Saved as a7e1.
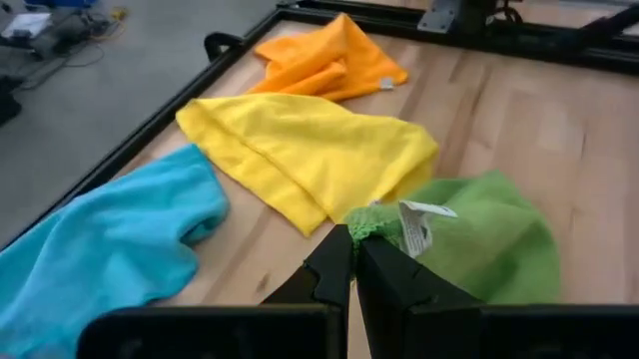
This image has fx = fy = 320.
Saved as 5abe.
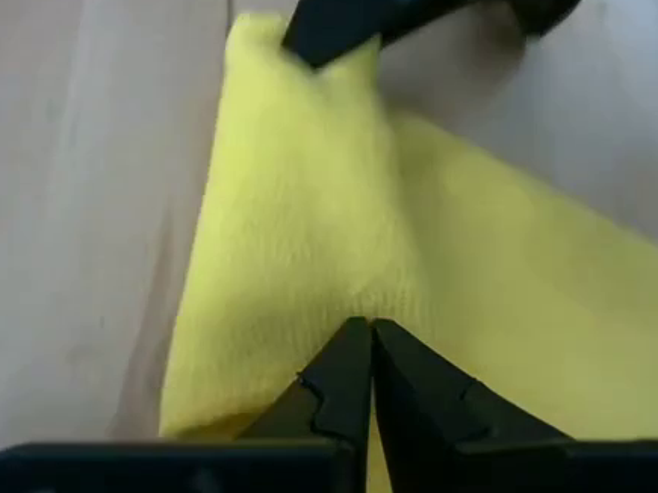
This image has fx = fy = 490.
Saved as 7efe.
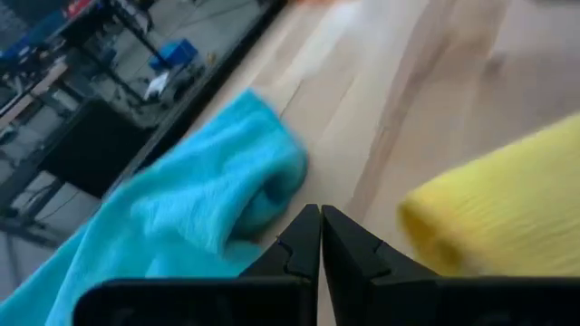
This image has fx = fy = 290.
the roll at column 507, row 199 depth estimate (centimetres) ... 9
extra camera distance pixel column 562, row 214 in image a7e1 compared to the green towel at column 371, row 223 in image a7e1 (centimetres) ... 24
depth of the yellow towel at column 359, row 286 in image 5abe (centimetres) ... 11
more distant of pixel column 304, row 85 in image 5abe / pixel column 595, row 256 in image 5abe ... pixel column 595, row 256 in image 5abe
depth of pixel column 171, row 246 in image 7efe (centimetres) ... 20
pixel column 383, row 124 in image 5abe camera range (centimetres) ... 14
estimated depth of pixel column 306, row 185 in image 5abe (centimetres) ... 12
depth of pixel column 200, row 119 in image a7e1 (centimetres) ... 47
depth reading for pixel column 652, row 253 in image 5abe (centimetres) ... 17
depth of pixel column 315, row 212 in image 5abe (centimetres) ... 12
